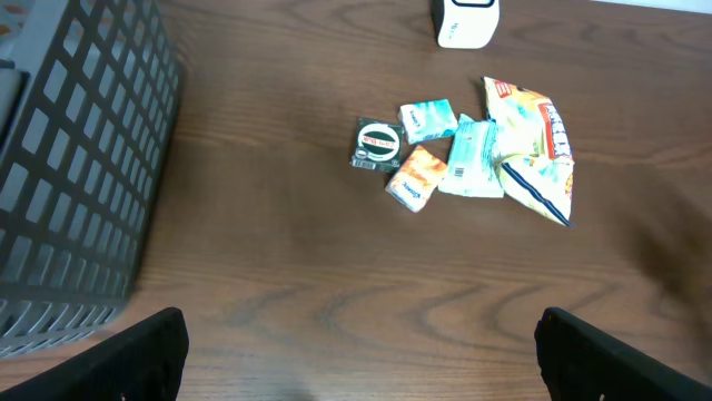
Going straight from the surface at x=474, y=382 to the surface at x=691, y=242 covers 15.5in.
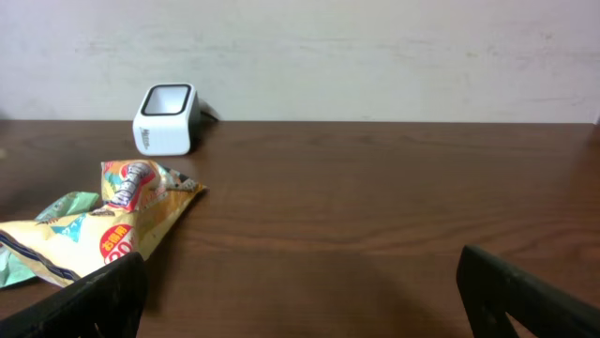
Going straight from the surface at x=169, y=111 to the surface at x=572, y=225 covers 22.4in.
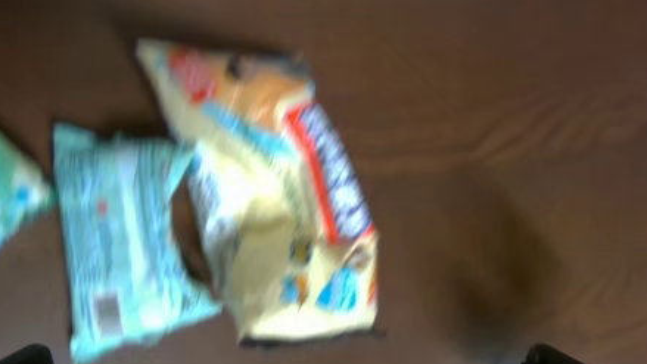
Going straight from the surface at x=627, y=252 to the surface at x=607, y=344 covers 4.8in.
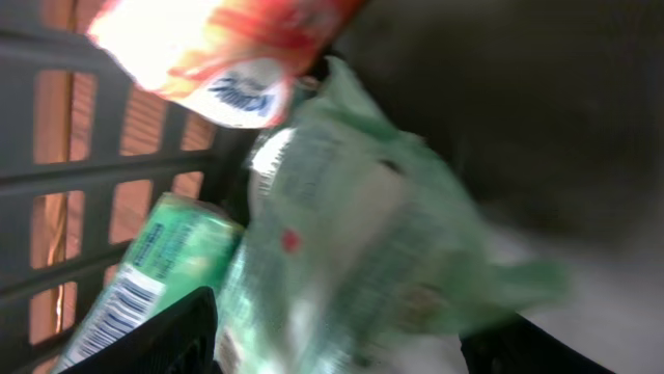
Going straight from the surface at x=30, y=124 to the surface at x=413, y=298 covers 4.1in.
